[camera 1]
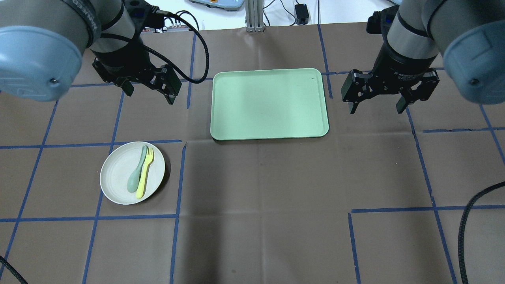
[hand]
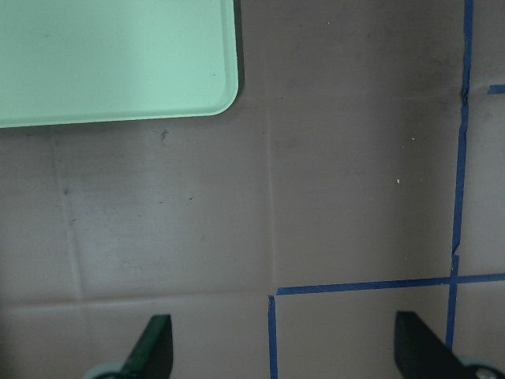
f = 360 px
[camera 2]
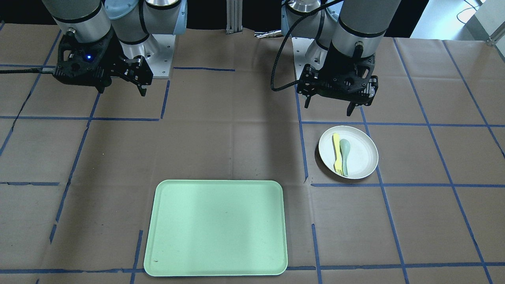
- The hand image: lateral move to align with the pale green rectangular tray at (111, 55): Left by 17 centimetres.
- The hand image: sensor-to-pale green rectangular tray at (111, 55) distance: 41 centimetres.
